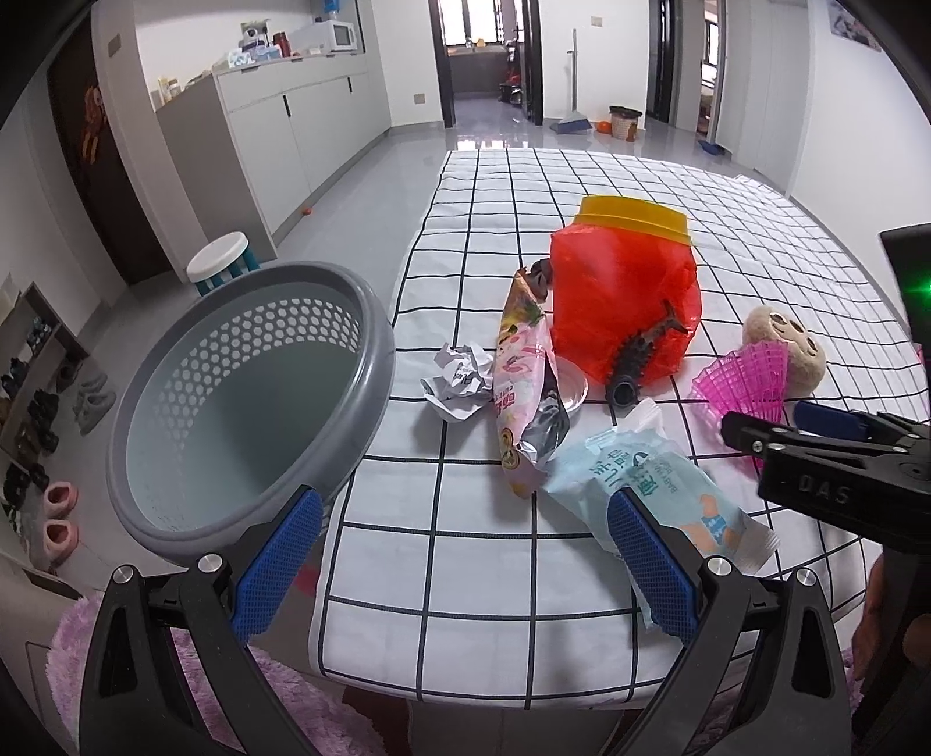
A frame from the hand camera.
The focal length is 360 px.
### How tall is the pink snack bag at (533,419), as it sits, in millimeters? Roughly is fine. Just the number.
33

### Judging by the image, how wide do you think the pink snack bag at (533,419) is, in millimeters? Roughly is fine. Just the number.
32

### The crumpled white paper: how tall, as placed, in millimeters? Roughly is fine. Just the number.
26

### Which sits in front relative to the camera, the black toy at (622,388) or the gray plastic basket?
black toy

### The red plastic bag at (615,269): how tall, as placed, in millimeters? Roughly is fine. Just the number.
87

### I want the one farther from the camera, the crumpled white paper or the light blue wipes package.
crumpled white paper

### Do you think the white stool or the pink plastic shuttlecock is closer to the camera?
pink plastic shuttlecock

